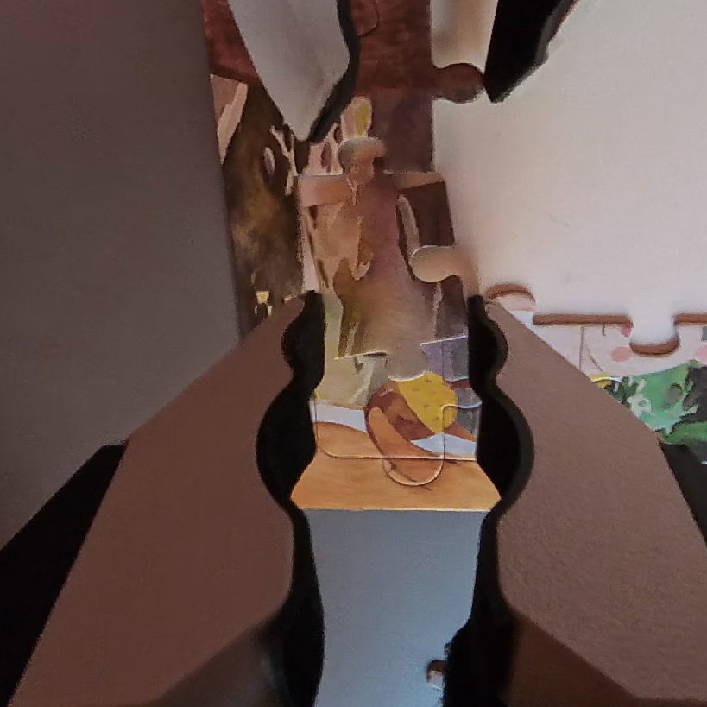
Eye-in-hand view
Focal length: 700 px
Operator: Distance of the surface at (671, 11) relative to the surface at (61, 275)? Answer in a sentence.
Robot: Taking depth into account, the surface at (61, 275) and the surface at (671, 11) are 0.144 m apart.
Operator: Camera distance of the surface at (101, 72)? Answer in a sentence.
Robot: The range from the camera to the surface at (101, 72) is 0.154 m.
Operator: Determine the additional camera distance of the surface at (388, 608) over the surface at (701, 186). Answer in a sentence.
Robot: Depth-wise, the surface at (388, 608) exceeds the surface at (701, 186) by 0.048 m.
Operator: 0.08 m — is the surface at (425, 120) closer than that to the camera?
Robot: Nope
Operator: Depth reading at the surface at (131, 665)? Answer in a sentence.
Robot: Along the camera's viewing axis, the surface at (131, 665) is 0.068 m out.
